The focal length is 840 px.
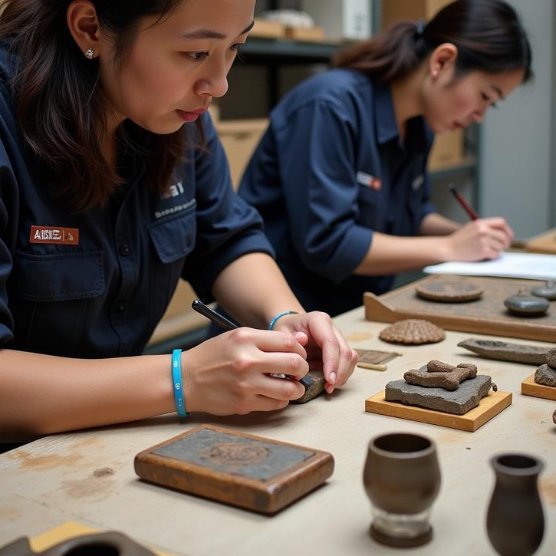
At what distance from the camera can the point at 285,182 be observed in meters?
2.09

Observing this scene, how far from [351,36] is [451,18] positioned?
5.36 ft

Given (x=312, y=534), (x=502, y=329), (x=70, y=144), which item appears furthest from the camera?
(x=502, y=329)

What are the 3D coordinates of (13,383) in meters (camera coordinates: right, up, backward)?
(-0.32, -0.13, -1.03)

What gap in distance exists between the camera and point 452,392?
1.11 meters

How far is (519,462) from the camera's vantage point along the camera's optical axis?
75cm

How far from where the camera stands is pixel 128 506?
2.85ft

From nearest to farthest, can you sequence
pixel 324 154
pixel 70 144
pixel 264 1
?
pixel 70 144, pixel 324 154, pixel 264 1

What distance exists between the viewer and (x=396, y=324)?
1511 mm

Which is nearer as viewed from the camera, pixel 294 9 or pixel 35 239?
pixel 35 239

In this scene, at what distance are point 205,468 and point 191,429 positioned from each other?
0.57 feet

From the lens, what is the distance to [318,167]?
2.03 m

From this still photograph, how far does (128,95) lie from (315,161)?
0.89 metres

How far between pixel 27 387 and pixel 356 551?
47 cm

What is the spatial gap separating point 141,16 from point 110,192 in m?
0.27

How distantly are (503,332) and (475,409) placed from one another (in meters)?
0.42

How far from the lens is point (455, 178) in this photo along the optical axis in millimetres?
5226

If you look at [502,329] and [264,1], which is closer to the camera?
[502,329]

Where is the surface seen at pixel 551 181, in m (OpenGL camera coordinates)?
(1.61, 0.57, -4.95)

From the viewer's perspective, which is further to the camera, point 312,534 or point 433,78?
point 433,78

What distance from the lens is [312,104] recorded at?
207 centimetres

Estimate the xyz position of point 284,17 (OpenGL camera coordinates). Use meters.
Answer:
(0.03, 1.06, -3.37)

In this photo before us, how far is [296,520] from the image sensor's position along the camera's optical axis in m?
0.83
